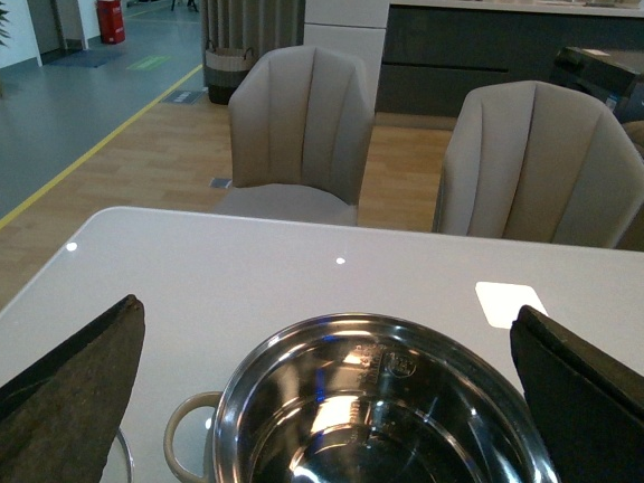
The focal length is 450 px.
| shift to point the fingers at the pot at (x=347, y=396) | 4.9 centimeters to the right, 27.4 centimeters down. |
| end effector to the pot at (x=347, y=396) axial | 19.6 centimeters. |
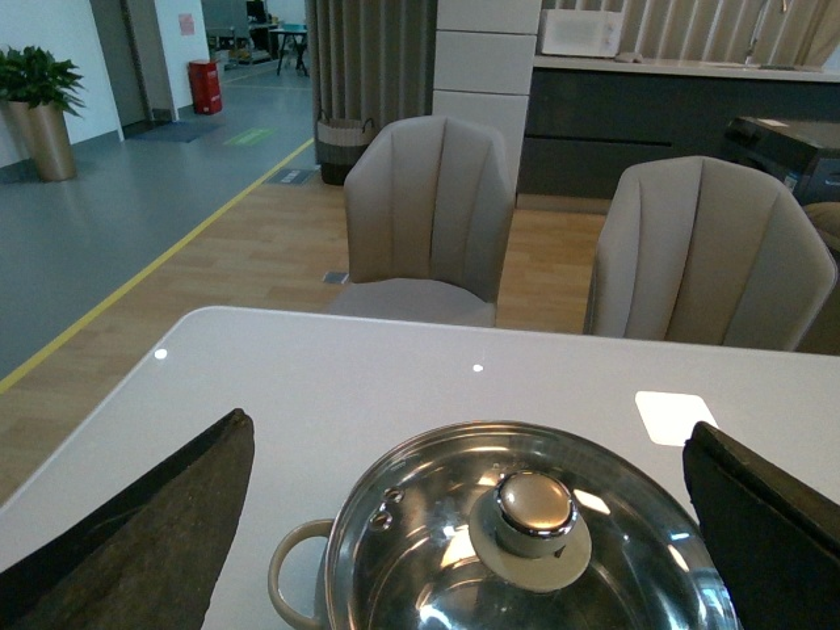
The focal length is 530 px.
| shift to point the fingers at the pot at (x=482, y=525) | 2.8 centimeters to the right, 17.8 centimeters down. |
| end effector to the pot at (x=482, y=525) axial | 12.1 centimeters. |
